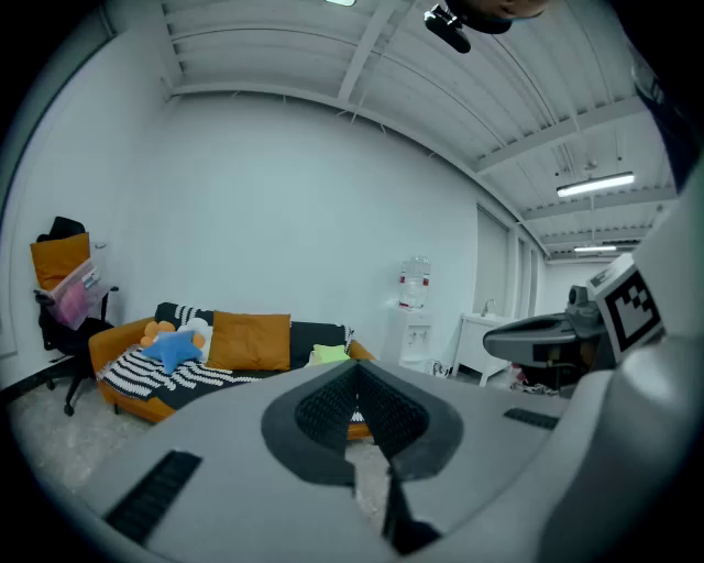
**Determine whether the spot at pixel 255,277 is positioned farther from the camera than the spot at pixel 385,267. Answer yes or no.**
No

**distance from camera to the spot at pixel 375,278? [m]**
1.45

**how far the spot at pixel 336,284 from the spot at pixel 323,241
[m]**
0.36

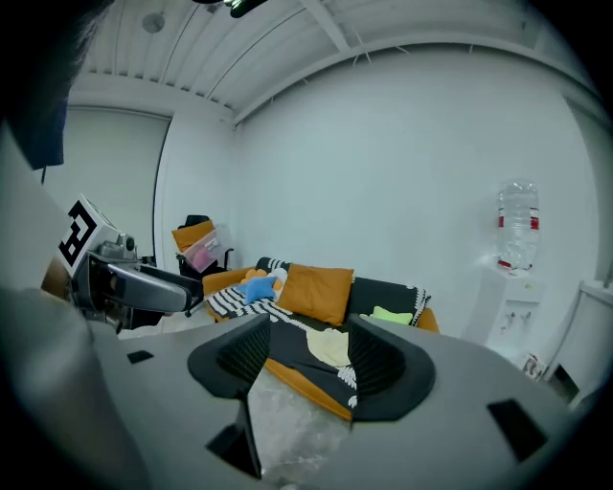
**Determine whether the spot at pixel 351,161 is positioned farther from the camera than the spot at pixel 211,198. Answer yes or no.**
No

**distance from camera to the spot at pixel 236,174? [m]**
1.98

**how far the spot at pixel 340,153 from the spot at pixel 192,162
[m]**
1.93

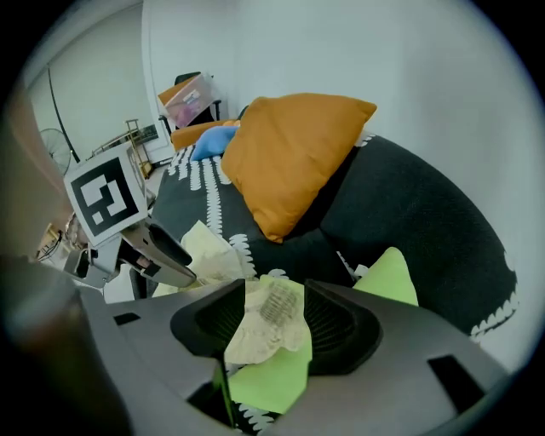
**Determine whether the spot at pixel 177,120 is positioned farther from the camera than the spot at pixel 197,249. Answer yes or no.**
Yes

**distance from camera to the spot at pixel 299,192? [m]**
0.26

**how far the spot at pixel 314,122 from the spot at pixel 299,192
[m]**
0.15

